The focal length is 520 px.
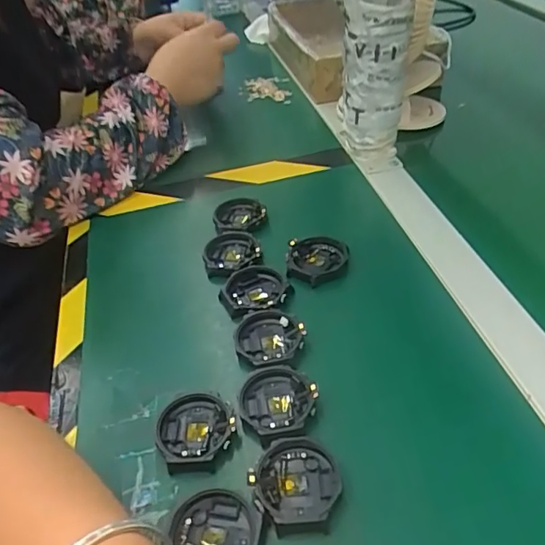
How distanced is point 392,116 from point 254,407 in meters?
0.327

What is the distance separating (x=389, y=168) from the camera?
54.2 cm

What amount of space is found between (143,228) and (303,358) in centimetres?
24.8

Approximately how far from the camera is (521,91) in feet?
2.858

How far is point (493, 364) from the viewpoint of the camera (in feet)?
1.159

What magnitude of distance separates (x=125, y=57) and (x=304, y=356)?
0.592 meters

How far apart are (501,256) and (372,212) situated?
0.216 meters

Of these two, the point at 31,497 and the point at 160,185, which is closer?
the point at 31,497

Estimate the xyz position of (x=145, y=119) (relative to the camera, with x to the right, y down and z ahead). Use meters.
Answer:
(-0.134, -0.161, 0.548)

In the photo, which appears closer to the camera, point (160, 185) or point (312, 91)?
point (160, 185)

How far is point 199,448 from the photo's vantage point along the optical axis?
1.025 ft

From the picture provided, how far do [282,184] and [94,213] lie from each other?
19.4cm

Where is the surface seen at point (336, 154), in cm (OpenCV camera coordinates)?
(7.0, -13.0, 57.3)

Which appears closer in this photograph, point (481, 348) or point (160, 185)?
point (481, 348)

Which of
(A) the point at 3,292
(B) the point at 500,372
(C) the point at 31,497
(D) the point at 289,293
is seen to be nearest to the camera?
(C) the point at 31,497

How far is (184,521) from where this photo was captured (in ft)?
0.906

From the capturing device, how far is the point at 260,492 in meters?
0.284

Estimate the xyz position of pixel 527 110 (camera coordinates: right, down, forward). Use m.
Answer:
(0.432, -0.274, 0.889)

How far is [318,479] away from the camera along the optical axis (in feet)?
0.967

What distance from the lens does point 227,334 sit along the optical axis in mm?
382

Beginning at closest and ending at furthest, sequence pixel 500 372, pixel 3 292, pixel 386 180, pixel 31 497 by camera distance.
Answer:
pixel 31 497 < pixel 500 372 < pixel 386 180 < pixel 3 292

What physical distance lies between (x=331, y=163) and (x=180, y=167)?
167mm

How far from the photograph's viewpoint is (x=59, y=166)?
0.482m
